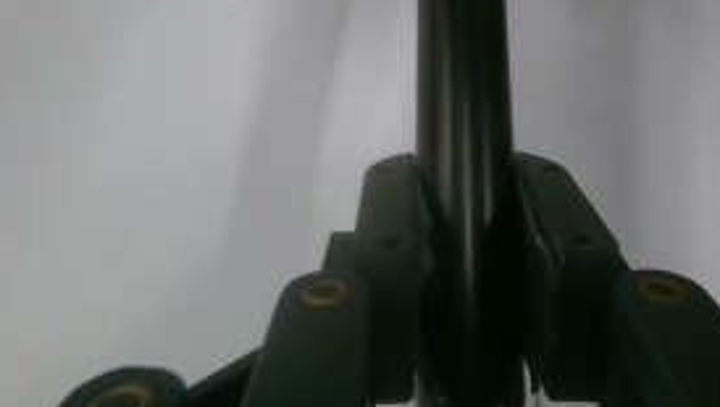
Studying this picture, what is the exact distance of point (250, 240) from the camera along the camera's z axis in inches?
5.77

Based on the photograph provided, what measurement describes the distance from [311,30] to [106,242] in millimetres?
77

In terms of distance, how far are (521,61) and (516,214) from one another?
0.086m

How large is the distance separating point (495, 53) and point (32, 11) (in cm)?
12.6

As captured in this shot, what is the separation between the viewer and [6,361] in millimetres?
137

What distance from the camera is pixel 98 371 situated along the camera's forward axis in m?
0.138

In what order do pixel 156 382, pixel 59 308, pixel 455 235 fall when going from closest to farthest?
pixel 156 382, pixel 455 235, pixel 59 308

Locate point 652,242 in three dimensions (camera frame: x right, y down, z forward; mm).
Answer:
(82, 11, 154)

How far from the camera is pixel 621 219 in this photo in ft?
0.508

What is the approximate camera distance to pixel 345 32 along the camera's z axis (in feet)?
0.526

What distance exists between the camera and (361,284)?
7.3 centimetres

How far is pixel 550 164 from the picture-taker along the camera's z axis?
10.1cm

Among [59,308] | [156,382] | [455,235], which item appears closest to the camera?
[156,382]

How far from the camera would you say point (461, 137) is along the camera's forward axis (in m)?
0.094

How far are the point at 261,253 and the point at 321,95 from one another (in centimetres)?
4.5

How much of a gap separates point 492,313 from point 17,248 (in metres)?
0.116

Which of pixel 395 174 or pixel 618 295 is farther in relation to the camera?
pixel 395 174

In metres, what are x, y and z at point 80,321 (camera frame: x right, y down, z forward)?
(-0.065, 0.027, 0.140)

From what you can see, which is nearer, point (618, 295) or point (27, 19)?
point (618, 295)

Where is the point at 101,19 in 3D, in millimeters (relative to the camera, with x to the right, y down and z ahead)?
(-69, -50, 156)

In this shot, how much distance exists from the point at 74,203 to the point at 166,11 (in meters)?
0.056

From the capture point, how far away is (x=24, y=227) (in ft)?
0.471

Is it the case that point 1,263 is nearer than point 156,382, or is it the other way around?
point 156,382
